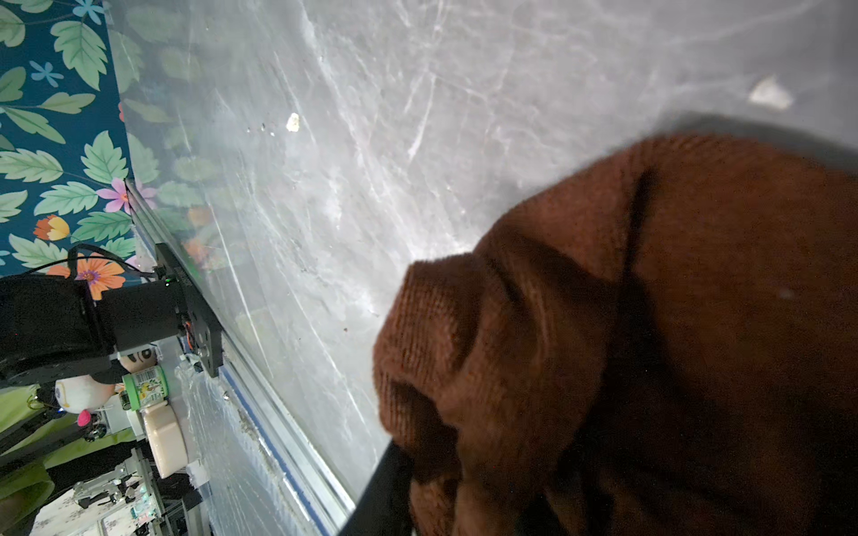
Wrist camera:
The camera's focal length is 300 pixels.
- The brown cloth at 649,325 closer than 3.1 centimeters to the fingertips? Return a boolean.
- False
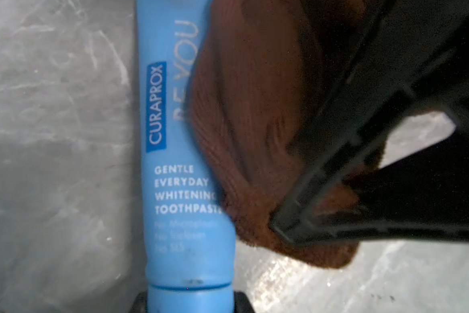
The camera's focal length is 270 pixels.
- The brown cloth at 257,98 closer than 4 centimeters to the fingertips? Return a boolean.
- False
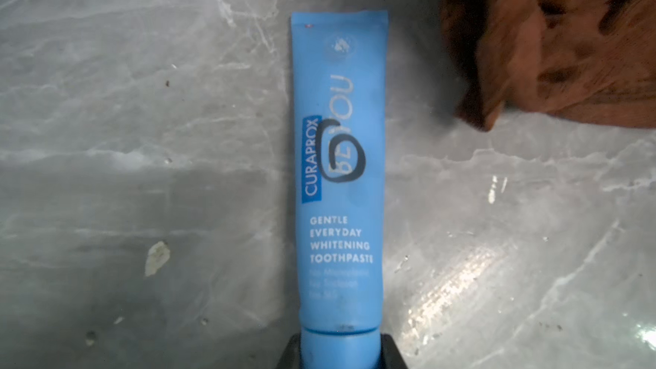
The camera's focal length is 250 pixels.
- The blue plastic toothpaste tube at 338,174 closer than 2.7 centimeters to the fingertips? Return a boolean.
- False
